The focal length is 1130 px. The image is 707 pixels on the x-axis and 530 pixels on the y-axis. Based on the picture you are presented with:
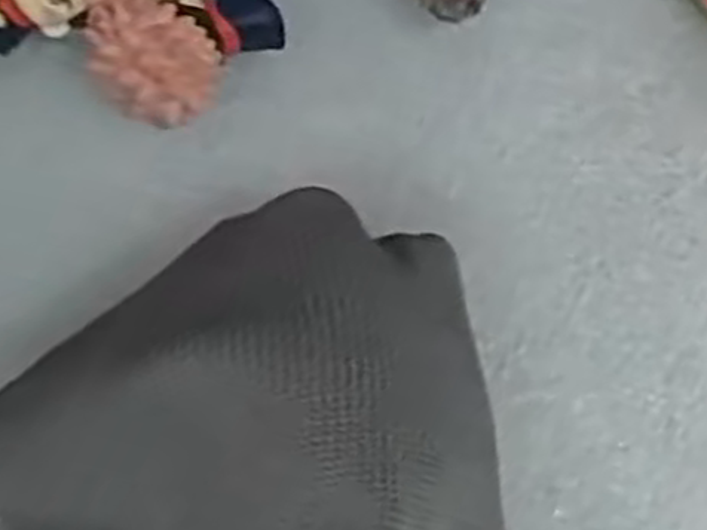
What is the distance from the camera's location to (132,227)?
0.188 m

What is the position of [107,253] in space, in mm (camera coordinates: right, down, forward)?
(-39, -2, 187)

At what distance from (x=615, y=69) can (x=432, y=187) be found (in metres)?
0.038

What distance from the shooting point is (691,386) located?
0.174 meters

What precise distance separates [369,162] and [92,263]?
1.85 inches

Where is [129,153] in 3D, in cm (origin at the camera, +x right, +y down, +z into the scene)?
(-3.7, -1.9, 19.1)

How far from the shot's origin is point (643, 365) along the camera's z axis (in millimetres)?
175

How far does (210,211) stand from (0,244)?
0.034m

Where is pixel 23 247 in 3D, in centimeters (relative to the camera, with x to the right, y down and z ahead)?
(-5.3, -0.3, 18.9)

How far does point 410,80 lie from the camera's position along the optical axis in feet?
0.618

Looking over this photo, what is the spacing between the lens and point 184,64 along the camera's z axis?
172mm

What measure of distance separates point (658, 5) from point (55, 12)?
0.100 m

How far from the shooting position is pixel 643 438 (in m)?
0.173

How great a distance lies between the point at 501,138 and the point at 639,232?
0.090 ft

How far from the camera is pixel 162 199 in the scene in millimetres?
188

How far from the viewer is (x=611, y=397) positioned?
17.5 cm

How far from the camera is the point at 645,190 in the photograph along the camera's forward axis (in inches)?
7.16
